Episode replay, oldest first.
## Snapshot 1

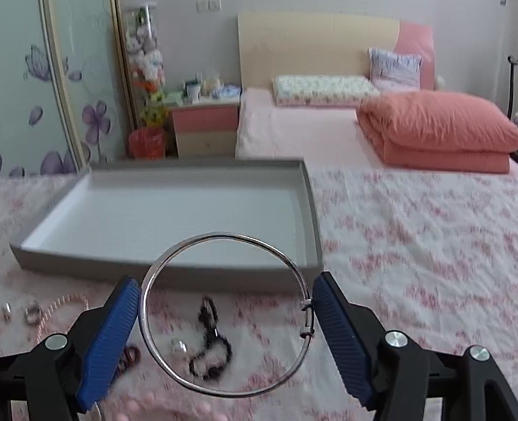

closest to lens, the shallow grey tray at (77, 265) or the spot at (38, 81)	The shallow grey tray at (77, 265)
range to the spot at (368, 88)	1753 mm
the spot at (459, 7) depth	1706 mm
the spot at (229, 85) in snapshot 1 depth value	2067 mm
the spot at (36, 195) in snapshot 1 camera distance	417 mm
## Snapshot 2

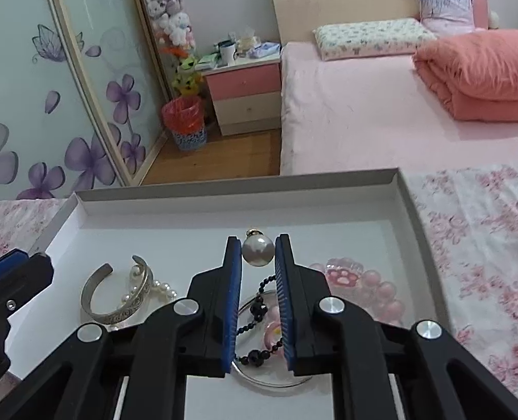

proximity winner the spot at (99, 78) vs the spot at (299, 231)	The spot at (299, 231)
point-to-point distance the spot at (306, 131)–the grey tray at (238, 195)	775 mm
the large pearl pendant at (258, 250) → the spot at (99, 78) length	1634 mm
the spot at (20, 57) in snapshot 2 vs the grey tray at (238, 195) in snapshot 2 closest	The grey tray at (238, 195) in snapshot 2
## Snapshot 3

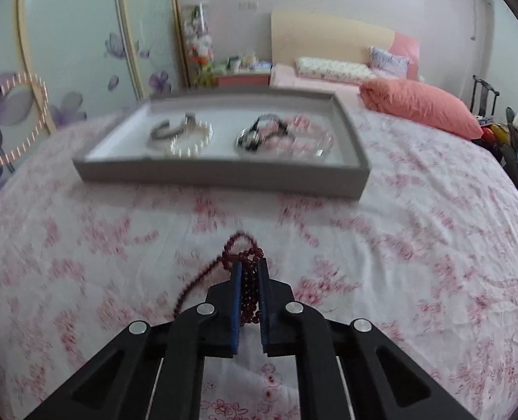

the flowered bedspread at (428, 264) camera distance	135 mm
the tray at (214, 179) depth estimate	188 mm
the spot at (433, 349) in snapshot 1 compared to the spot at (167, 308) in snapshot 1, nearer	The spot at (433, 349) in snapshot 1
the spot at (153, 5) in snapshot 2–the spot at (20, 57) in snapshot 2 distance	1003 mm
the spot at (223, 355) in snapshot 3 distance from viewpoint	63 mm
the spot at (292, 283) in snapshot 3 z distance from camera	136 mm
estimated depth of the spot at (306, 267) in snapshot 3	143 mm
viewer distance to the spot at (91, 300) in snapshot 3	121 mm
